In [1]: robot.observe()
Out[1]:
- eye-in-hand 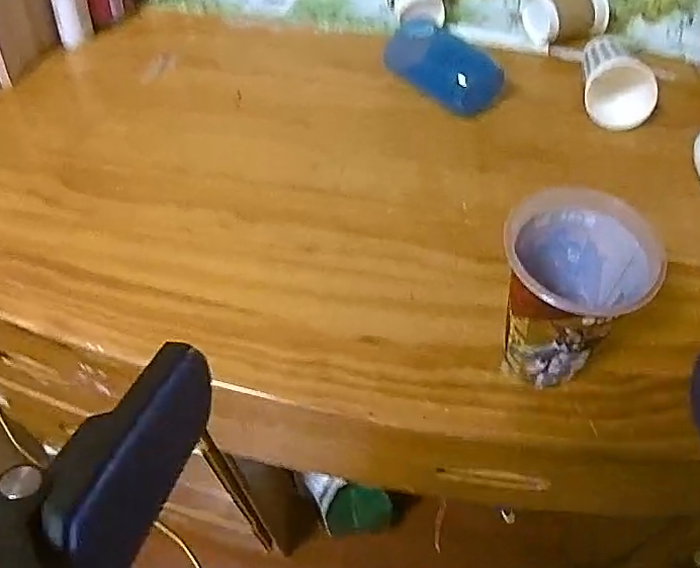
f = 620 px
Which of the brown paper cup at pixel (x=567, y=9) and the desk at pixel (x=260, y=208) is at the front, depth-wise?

The desk is nearer.

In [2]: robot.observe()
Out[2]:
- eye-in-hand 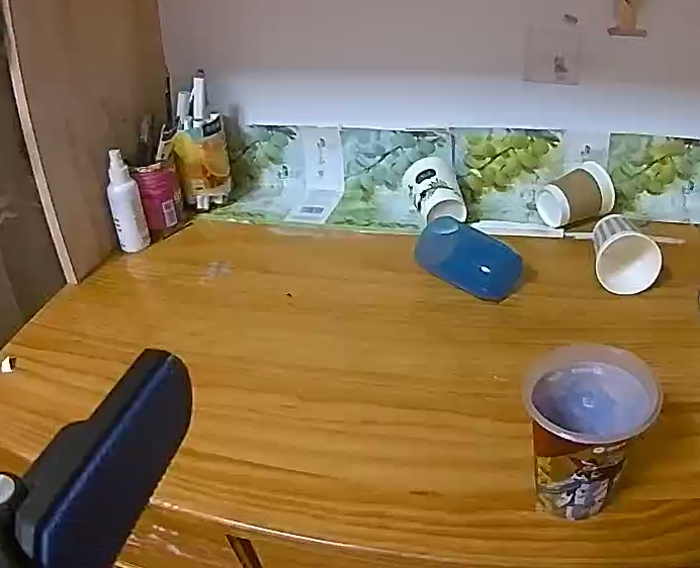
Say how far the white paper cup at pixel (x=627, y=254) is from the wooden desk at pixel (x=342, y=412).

My estimate is 13.1 inches.

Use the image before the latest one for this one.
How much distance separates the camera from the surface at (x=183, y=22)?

The camera is 25.9 inches from the surface at (x=183, y=22).

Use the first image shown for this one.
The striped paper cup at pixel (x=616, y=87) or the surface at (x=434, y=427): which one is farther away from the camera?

That would be the striped paper cup at pixel (x=616, y=87).

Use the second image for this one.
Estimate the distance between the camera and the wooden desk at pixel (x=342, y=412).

The camera is 20.7 inches from the wooden desk at pixel (x=342, y=412).

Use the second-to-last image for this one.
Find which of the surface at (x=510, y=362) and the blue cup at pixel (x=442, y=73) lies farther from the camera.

The blue cup at pixel (x=442, y=73) sits farther back.

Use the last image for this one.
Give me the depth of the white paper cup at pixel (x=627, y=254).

23.7 inches from the camera.

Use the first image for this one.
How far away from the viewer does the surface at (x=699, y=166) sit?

18.7 inches from the camera.

